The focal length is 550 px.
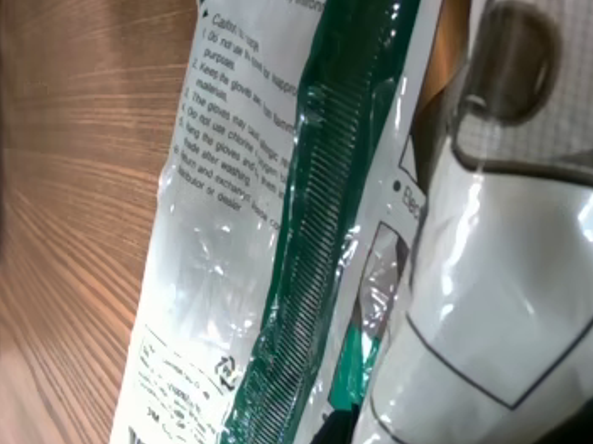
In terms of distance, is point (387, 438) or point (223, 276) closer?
point (387, 438)

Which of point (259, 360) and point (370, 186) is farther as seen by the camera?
point (259, 360)

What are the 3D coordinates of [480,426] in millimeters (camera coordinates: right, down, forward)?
(22, 25, 64)

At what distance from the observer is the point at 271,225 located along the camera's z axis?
0.123 metres

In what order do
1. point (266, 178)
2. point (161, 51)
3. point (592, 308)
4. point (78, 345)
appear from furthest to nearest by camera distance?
point (78, 345) → point (161, 51) → point (266, 178) → point (592, 308)

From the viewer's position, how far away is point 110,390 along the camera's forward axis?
0.800ft

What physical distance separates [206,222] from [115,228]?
9.0 cm

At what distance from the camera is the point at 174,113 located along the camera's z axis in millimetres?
171

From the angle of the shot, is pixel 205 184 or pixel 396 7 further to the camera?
pixel 205 184

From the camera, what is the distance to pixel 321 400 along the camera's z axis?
0.111 m

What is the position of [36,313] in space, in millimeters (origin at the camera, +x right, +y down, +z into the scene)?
(-151, 54, 350)

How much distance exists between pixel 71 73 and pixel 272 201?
168 millimetres

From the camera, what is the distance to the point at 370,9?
9.6cm

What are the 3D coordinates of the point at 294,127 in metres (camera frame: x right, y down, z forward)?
(0.000, -0.019, 0.115)

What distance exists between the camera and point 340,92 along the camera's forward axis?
0.342ft

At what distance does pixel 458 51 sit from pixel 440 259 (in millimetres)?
38

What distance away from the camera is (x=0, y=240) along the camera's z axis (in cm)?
42.0

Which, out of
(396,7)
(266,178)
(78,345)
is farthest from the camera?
(78,345)

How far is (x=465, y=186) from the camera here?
5.9cm

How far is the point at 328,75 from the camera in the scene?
10.6 cm

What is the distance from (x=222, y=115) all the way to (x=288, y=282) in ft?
0.147

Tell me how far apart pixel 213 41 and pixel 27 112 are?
22.5 centimetres

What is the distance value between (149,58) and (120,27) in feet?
0.092
